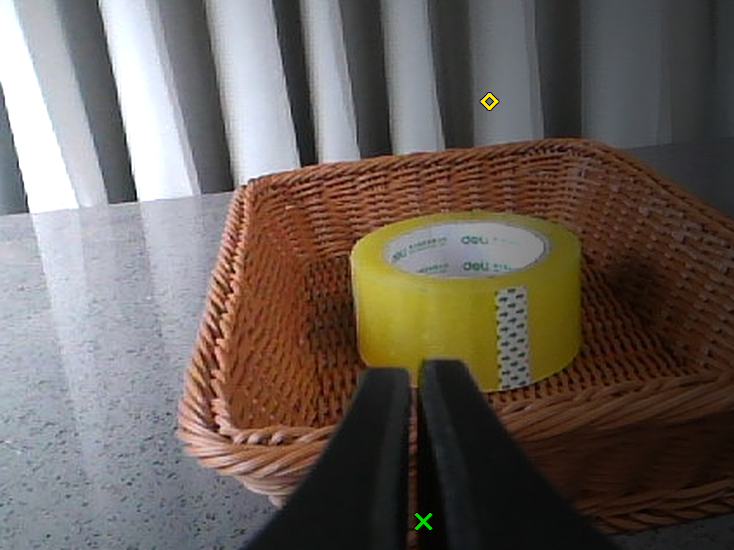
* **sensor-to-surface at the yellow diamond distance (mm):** 767
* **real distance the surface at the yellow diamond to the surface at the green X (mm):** 697
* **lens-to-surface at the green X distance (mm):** 104
